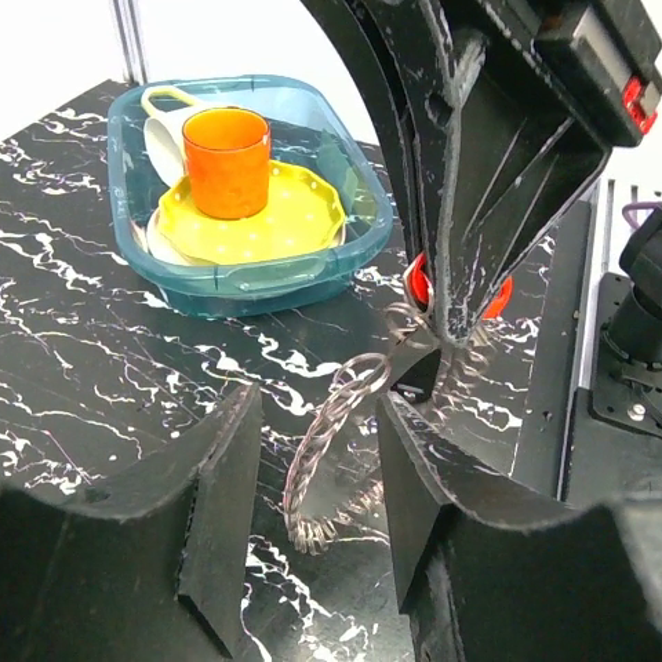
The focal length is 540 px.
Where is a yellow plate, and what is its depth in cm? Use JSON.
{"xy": [301, 221], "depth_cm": 58.2}
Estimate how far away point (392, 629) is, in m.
0.34
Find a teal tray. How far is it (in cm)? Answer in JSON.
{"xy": [309, 138], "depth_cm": 70.1}
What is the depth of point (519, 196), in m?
0.18
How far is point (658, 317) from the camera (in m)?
0.45
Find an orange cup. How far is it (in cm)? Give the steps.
Position in the image: (211, 131)
Edges: (226, 108), (226, 218)
Span in the image = 218 - 108 = 110 px
Actual span ≈ 11.5 cm
Distance from the camera = focal length * actual span / span in the image = 540 * 11.5 / 110 = 56.5 cm
